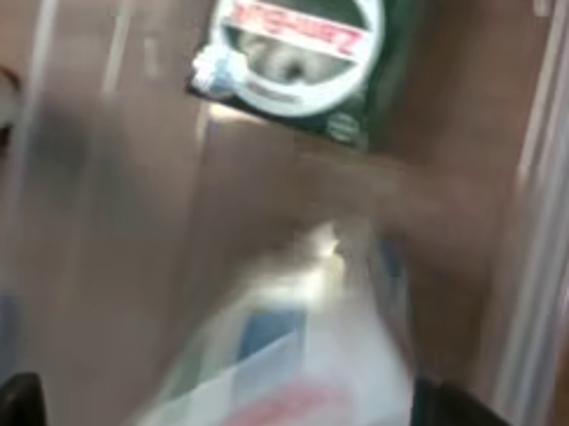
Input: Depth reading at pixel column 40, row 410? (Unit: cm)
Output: The camera's distance to pixel column 40, row 410 comes out to 9.0 cm.
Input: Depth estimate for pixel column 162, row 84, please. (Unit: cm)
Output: The camera sees pixel column 162, row 84 at a depth of 28.2 cm.
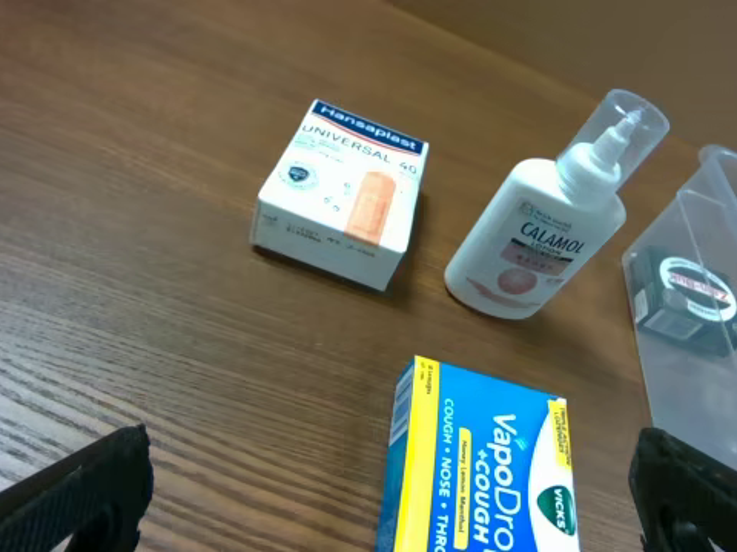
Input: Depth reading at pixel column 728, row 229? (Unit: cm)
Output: The camera's distance to pixel column 728, row 229 comes out to 26.5 cm.
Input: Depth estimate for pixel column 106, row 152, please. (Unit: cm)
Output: The camera sees pixel column 106, row 152 at a depth of 29.3 cm.
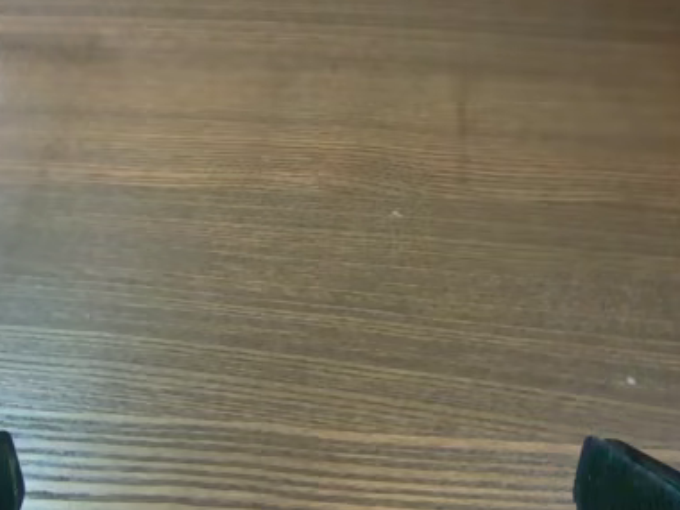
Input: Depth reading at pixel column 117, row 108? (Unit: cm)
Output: The camera's distance to pixel column 117, row 108 comes out to 32.1 cm.
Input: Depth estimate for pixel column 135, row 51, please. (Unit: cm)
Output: The camera sees pixel column 135, row 51 at a depth of 35.5 cm.
